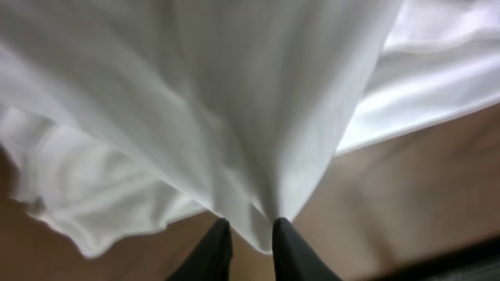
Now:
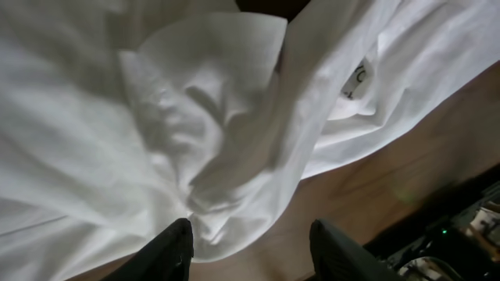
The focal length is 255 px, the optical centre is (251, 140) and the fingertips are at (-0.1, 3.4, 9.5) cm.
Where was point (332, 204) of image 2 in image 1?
[456, 164]
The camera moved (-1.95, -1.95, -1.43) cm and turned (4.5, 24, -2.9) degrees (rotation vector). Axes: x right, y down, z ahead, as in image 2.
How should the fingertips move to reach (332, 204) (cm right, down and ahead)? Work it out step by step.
Match in image 1: (456, 164)
Lens distortion: small, but there's too little parallax to triangulate reliably
Depth by eye ≈ 28.1 cm
Right of the camera = (x − centre x) × depth ÷ focal length = (332 − 251) × 28.1 ÷ 255 = 8.9 cm
Down from the camera = (y − centre y) × depth ÷ focal length = (204 − 140) × 28.1 ÷ 255 = 7.1 cm
Offset = (right, down, depth) − fingertips = (8.9, 7.1, 28.1) − (-0.1, 3.4, 9.5) = (9.0, 3.7, 18.6) cm
Between the fingers? no
